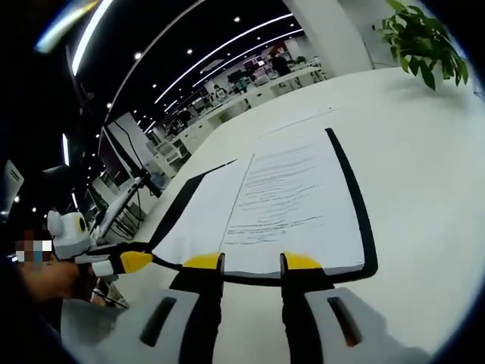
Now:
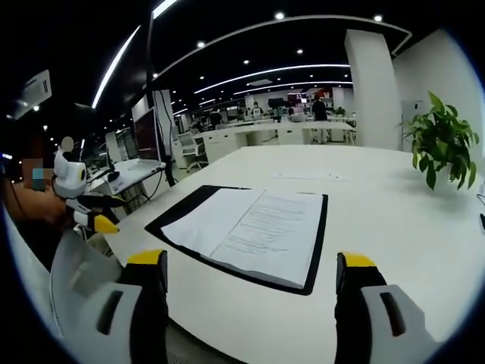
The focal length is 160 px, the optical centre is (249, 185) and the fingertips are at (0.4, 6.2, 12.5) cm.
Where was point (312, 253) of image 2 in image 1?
[353, 204]
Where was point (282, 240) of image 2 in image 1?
[302, 205]
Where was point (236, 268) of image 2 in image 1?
[251, 273]
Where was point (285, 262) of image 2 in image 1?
[321, 236]
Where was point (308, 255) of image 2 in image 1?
[350, 211]
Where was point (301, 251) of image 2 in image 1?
[338, 208]
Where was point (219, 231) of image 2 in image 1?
[215, 227]
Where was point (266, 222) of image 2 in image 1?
[270, 189]
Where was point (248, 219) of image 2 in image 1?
[246, 195]
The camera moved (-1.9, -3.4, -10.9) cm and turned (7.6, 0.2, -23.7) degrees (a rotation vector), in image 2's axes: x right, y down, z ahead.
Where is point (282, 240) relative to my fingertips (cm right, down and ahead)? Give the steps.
In image 1: (302, 205)
Lens distortion: small
With the camera's turn undone = (302, 205) rotated by (-7.6, -0.2, 23.7) degrees = (286, 247)
Disparity in y = 247 - 240 = 7 px, too small to triangulate
Estimated depth ≈ 30.0 cm
Right of the camera ≈ 6.6 cm
Down from the camera ≈ 10.9 cm
From the fingertips = (right, down, depth) - fingertips = (6.6, 10.9, 30.0) - (0.4, 6.2, 12.5) = (6.2, 4.7, 17.5) cm
Would the fingertips close on that exact spot? no
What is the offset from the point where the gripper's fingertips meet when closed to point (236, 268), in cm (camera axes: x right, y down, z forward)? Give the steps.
In image 1: (251, 273)
Lens distortion: significant, but it mostly cancels in the depth
With the camera's turn undone = (251, 273) rotated by (-7.6, -0.2, 23.7) degrees = (207, 295)
Disparity in x = 207 - 236 = -29 px
Pixels from centre = 207 - 249 = -42 px
Depth = (focal length · move right - pixels from centre · move ahead) / disparity = (160 · (-1.9) - (-42) · (-10.9)) / (-29) = (-304 - 457.8) / (-29) = -761.8 / (-29) = 26.3 cm
Right of the camera ≈ -2.2 cm
Down from the camera ≈ 14.9 cm
From the fingertips = (right, down, depth) - fingertips = (-2.2, 14.9, 26.3) - (0.4, 6.2, 12.5) = (-2.6, 8.7, 13.8) cm
Would the fingertips close on that exact spot? no
